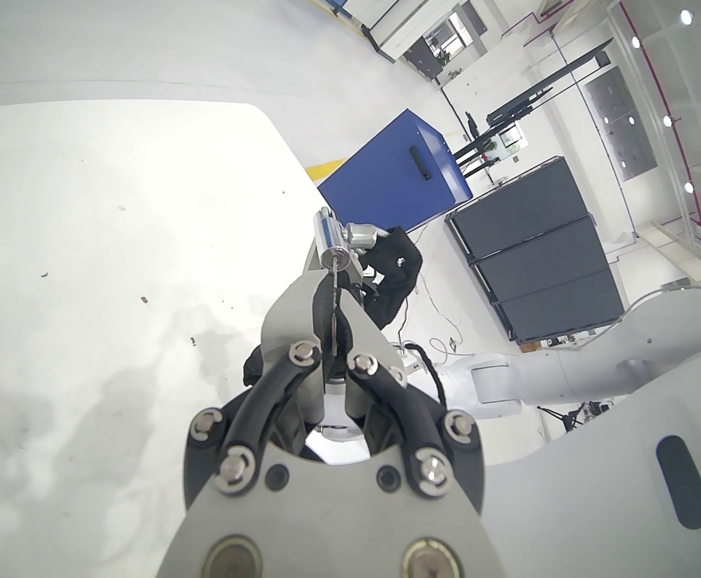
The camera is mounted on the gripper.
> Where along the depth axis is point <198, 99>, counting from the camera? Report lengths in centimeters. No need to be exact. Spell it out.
One hundred thirty-seven centimetres
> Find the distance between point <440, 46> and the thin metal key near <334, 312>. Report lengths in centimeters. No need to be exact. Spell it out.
Seven hundred thirty-three centimetres
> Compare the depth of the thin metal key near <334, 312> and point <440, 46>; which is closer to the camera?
The thin metal key near <334, 312>
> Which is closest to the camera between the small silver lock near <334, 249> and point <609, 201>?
The small silver lock near <334, 249>
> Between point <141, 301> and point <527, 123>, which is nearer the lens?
Point <141, 301>
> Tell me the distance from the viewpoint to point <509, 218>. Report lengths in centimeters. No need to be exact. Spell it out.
Three hundred twenty-eight centimetres
